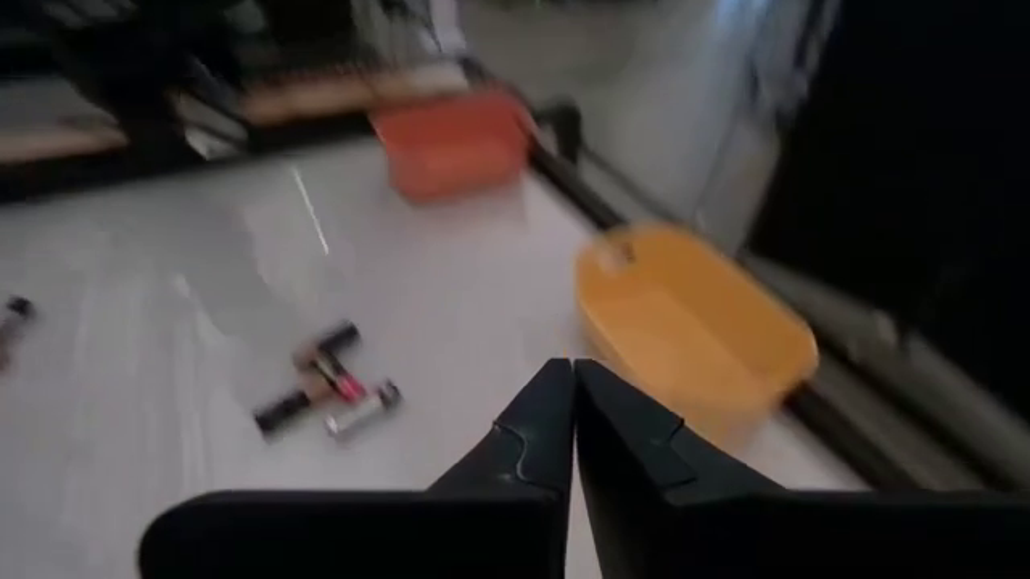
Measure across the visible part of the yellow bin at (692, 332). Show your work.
Physical span ≈ 16.4 cm
Edges: (590, 246), (778, 403)
Apparent span = sqrt((778 - 590)^2 + (403 - 246)^2) = 245 px
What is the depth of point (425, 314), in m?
0.410
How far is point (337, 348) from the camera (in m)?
0.376
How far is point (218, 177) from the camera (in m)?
0.554
